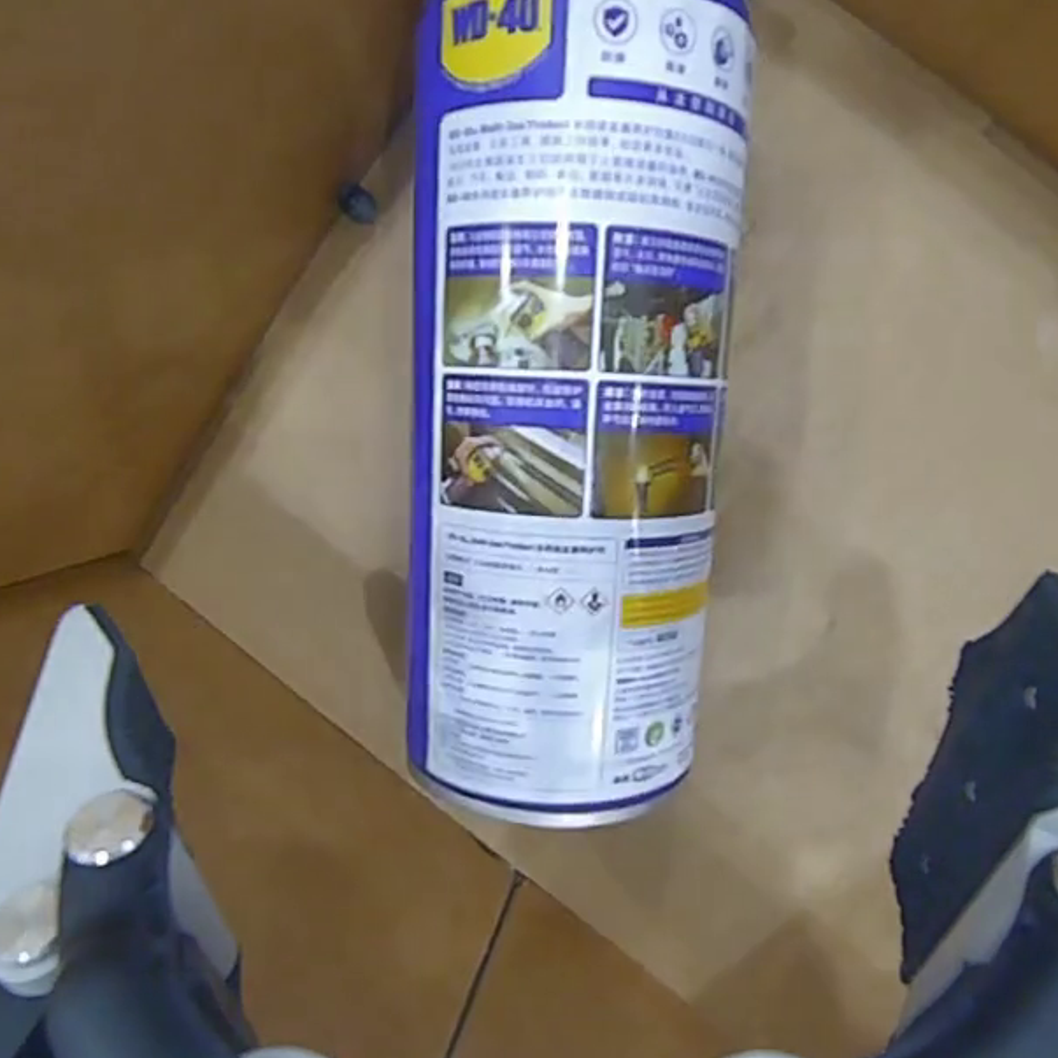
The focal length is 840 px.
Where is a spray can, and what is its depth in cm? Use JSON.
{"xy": [583, 50], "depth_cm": 13.0}
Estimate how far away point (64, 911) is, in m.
0.077
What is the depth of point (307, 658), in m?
0.238
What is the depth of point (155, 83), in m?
0.130
